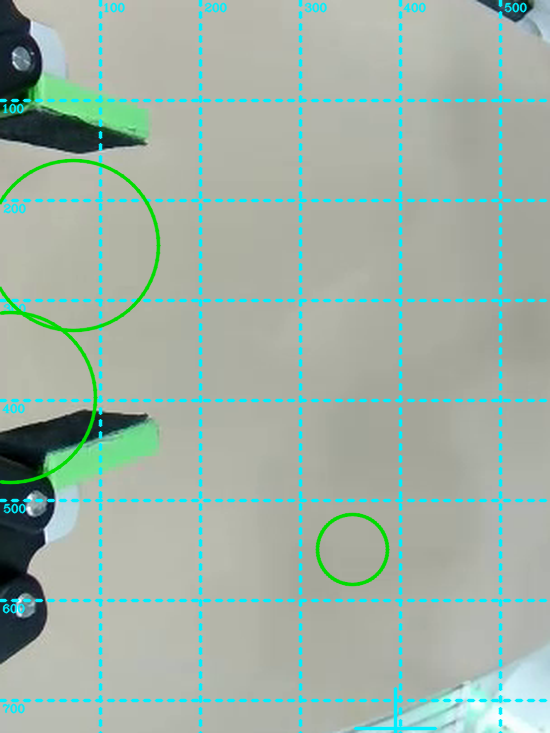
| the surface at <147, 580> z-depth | 36.8 cm |
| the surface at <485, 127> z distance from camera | 48.4 cm |
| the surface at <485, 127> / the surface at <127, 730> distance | 51.2 cm |
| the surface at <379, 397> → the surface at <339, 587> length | 13.8 cm |
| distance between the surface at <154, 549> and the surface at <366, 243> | 23.7 cm |
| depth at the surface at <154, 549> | 36.9 cm |
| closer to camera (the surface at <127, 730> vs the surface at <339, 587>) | the surface at <127, 730> |
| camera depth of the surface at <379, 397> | 44.6 cm |
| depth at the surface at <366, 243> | 42.9 cm |
